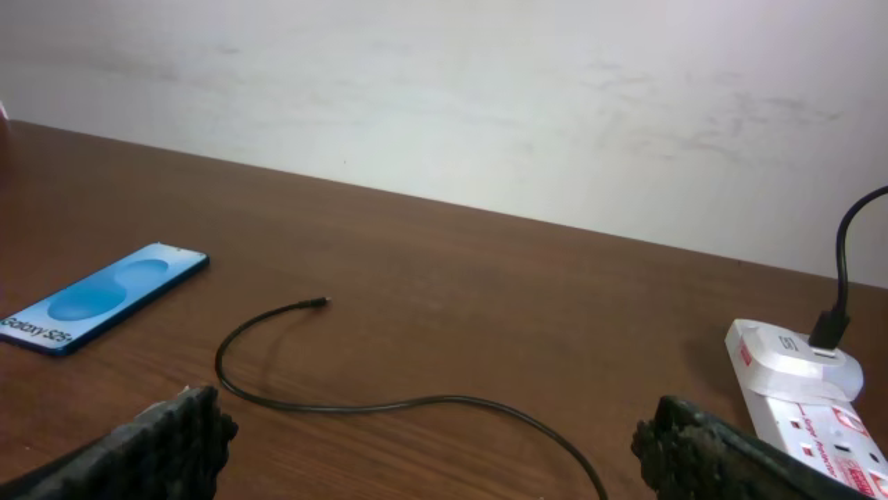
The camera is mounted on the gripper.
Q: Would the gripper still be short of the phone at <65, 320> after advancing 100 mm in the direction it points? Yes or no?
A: Yes.
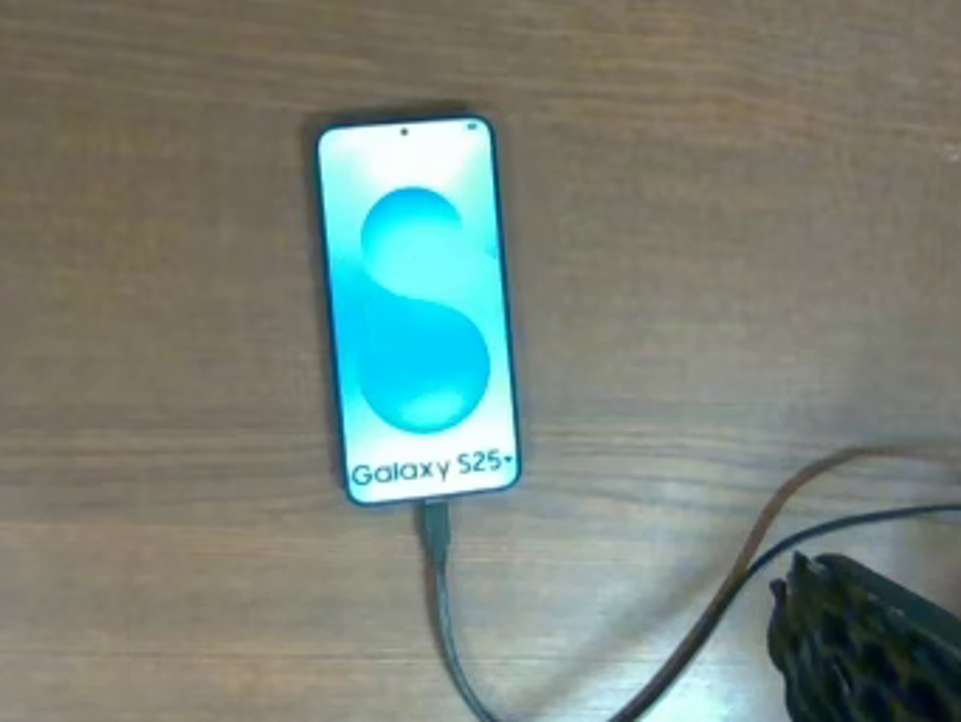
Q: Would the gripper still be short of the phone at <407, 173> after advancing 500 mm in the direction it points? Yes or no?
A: No.
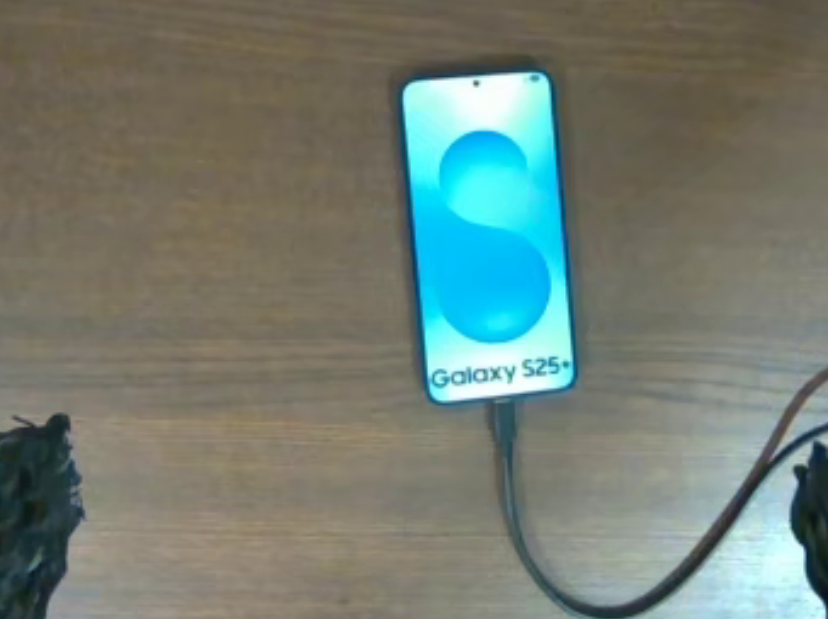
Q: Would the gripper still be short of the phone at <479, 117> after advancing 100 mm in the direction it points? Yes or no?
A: Yes.
